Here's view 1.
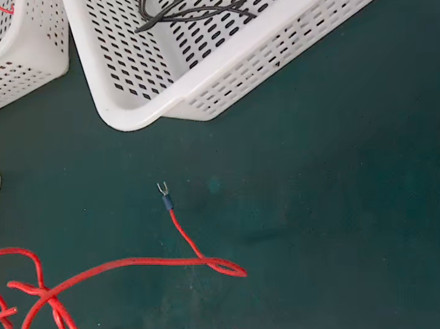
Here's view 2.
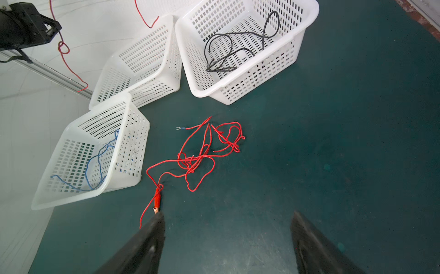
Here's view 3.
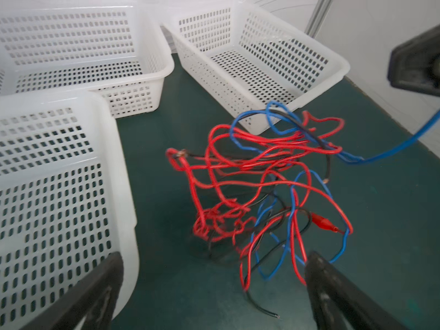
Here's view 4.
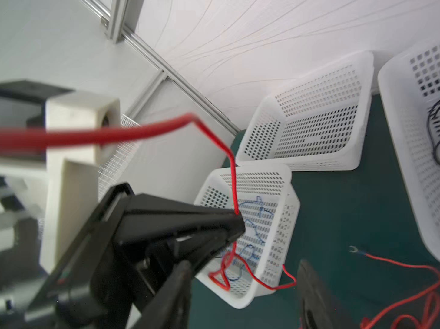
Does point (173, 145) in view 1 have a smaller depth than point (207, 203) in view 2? No
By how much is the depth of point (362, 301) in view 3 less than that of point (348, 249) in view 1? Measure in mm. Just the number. 226
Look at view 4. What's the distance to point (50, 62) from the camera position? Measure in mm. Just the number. 654
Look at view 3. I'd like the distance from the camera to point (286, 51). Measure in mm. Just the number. 461
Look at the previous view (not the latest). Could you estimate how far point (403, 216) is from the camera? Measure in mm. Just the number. 345
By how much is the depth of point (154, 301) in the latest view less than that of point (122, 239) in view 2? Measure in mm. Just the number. 311
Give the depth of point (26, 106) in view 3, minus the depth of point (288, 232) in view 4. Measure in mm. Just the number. -197
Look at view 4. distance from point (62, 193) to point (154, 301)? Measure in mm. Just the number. 77
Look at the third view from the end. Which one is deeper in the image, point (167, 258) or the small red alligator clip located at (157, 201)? small red alligator clip located at (157, 201)
